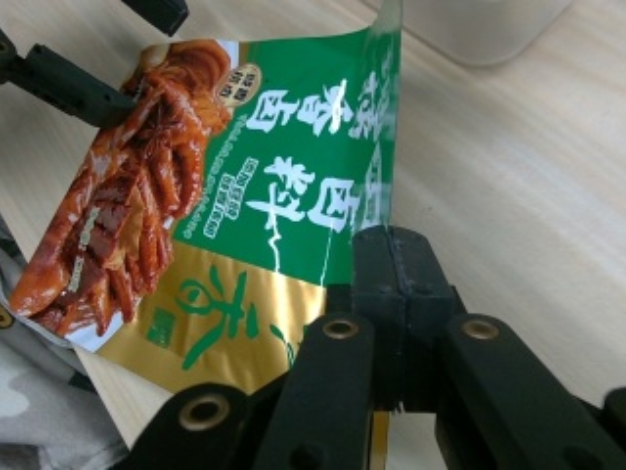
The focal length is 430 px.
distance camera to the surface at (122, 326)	0.20m
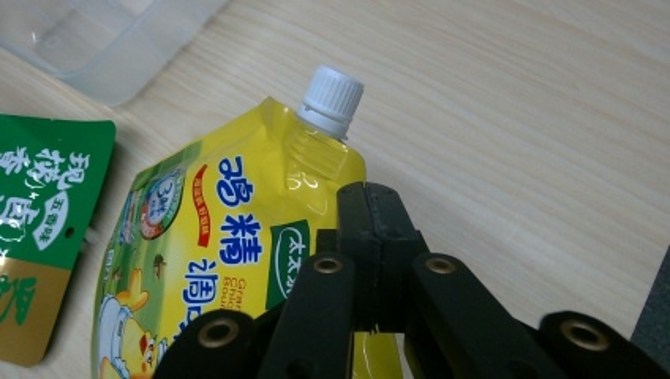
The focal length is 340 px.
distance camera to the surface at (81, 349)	0.21m
